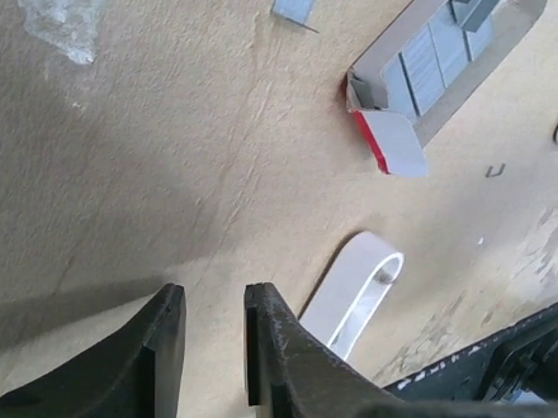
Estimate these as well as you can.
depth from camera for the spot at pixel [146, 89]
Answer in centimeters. ~11.8 cm
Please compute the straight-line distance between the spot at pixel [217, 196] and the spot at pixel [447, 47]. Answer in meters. ~0.087 m
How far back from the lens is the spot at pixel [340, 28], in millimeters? ~148 mm
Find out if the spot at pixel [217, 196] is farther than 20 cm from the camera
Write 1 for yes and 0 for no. 0
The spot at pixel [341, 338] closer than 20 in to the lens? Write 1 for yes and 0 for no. 1
